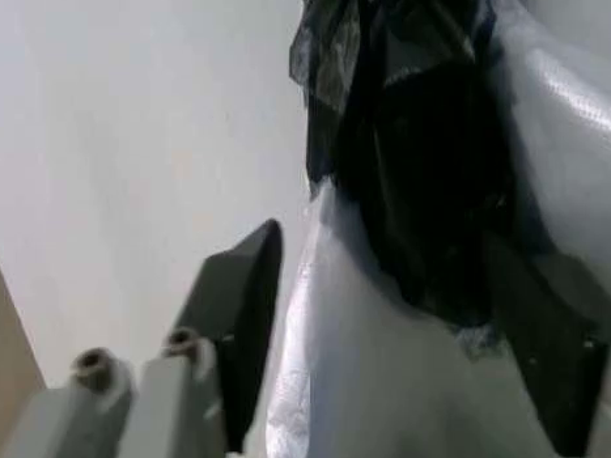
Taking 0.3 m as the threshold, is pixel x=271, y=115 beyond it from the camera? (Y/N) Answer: N
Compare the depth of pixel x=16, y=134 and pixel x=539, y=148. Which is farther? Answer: pixel x=16, y=134
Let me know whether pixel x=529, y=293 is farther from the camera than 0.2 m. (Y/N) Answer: N
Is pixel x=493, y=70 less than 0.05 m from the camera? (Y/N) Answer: N
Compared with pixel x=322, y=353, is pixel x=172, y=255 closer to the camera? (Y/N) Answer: N
